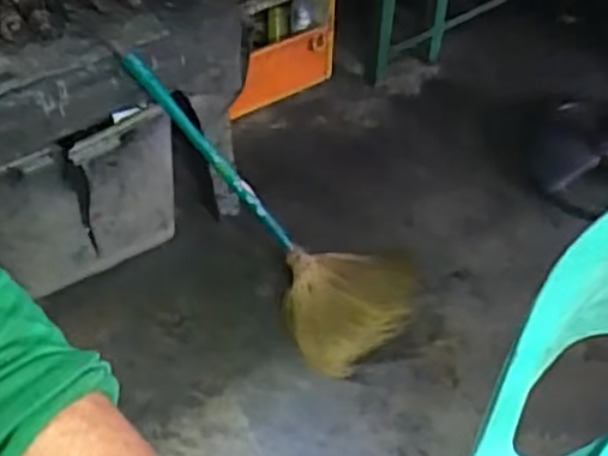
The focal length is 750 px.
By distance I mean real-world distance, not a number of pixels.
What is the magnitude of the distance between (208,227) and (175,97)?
0.414m

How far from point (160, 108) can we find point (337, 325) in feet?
1.841

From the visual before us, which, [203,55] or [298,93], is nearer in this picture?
[203,55]

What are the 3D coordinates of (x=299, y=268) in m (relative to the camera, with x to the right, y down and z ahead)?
(-0.011, 0.081, 1.544)

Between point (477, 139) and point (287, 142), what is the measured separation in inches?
19.18

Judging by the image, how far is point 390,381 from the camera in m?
1.505

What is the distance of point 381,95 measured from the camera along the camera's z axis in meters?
2.076

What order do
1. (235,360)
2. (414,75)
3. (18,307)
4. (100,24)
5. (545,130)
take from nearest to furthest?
(18,307)
(100,24)
(235,360)
(545,130)
(414,75)

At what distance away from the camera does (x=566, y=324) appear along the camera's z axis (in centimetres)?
73.2

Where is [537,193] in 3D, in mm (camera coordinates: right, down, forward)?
(551, -82, 1789)

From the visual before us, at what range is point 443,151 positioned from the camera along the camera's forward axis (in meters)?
1.868

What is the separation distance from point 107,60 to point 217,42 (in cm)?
25.1

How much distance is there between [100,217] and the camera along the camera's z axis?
4.973 ft

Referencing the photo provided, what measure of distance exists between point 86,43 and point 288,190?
67.7cm

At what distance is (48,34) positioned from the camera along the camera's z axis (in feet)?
4.285

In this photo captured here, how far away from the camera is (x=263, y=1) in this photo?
6.685 ft

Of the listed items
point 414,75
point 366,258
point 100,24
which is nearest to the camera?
point 100,24

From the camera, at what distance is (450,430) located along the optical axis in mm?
1478

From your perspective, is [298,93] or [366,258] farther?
[298,93]

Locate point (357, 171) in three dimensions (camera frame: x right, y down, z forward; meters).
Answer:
(0.135, -0.144, 1.885)

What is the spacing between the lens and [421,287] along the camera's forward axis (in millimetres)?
1655

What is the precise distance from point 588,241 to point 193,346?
1.009m

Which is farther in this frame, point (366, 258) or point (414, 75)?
point (414, 75)
